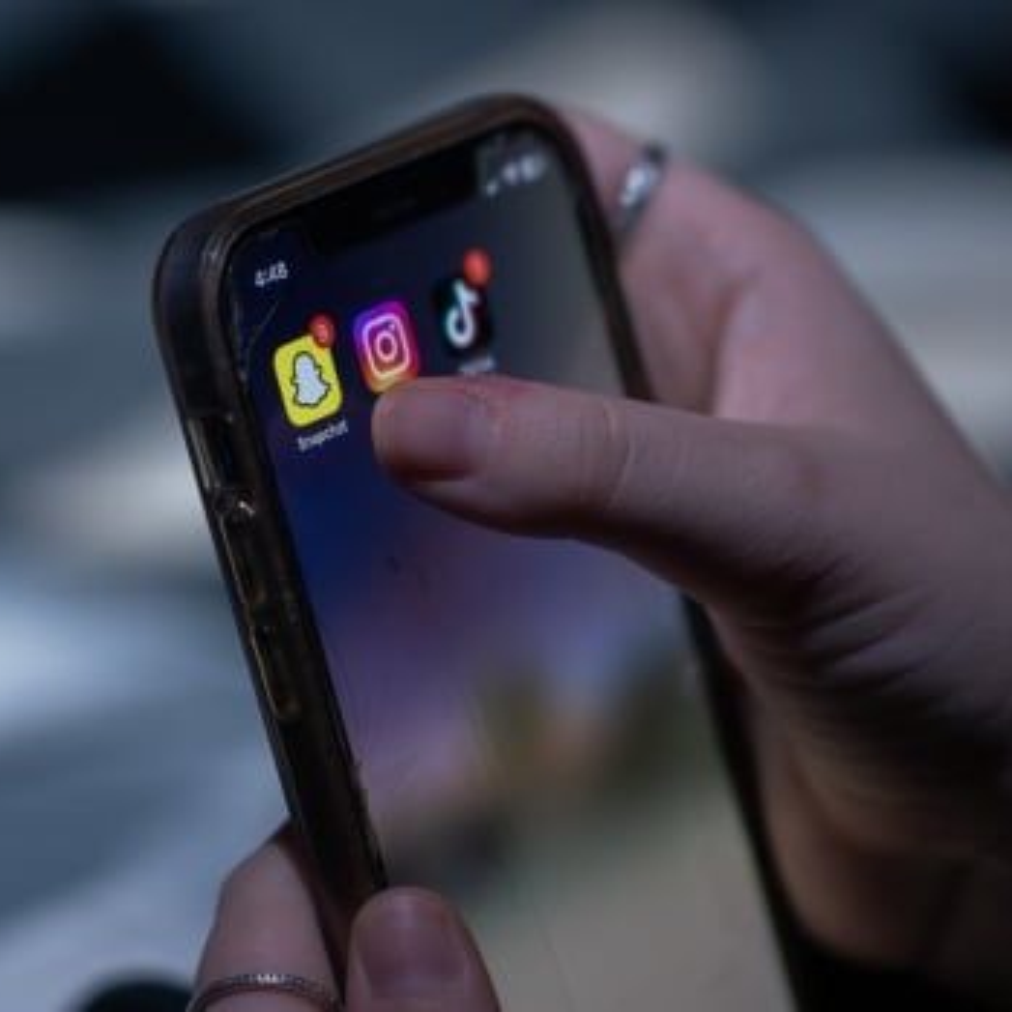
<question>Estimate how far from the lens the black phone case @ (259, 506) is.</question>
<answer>15.3 inches</answer>
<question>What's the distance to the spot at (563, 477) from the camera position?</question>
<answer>14.8 inches</answer>
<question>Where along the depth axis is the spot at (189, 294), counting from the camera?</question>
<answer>15.2 inches</answer>
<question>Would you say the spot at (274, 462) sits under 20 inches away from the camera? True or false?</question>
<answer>true</answer>
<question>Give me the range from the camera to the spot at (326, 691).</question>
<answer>15.4 inches</answer>
